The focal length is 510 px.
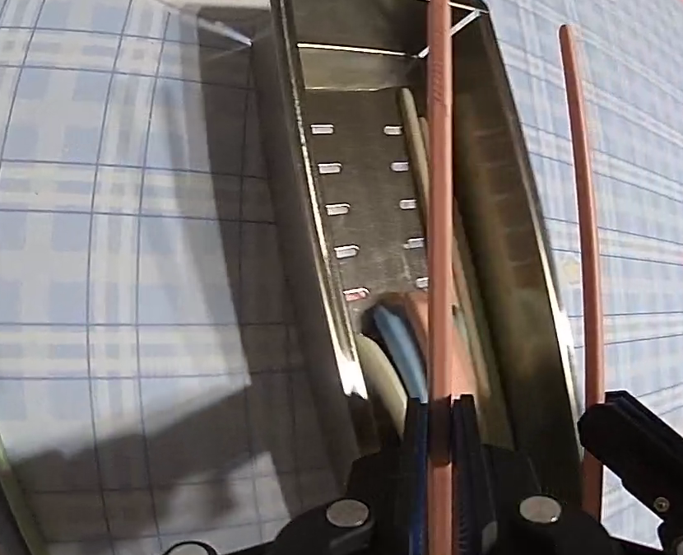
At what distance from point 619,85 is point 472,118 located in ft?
0.62

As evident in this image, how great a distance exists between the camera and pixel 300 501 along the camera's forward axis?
164 millimetres

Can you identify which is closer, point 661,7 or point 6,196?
point 6,196

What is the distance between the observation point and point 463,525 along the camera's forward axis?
0.08 metres

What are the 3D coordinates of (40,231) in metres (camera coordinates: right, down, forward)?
(-0.096, -0.015, 0.140)

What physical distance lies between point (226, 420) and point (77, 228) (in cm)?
7.8

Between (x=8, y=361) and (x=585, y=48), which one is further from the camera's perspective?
(x=585, y=48)

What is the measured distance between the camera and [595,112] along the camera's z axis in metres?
0.28

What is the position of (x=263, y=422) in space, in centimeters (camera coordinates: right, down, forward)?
(-2.7, 4.8, 16.4)

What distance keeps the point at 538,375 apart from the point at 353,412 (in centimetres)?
9.2

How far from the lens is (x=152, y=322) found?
0.501 ft

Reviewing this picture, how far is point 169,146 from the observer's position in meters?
0.16

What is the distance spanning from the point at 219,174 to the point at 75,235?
0.176 ft

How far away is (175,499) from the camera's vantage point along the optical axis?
0.15 metres

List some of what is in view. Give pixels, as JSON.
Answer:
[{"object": "pink chopstick", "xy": [439, 157]}, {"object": "steel utensil tray", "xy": [304, 90]}]

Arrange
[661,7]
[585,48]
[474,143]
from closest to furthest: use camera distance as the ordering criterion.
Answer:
[474,143] → [585,48] → [661,7]

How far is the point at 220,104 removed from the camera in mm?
173

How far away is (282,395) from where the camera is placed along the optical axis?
0.17 m
